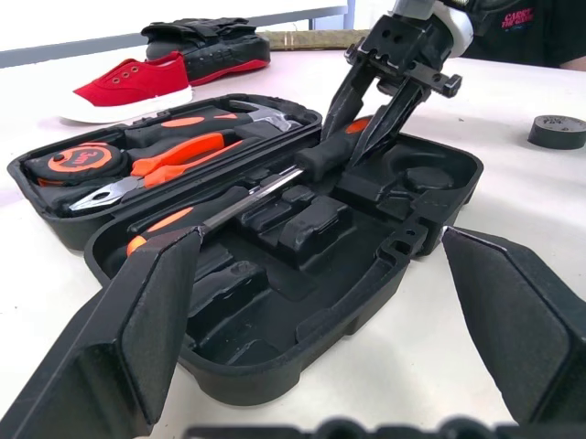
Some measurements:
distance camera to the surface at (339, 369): 151mm
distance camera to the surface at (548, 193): 266mm
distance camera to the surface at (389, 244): 183mm
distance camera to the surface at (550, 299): 63mm
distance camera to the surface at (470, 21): 252mm
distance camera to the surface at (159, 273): 73mm
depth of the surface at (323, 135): 278mm
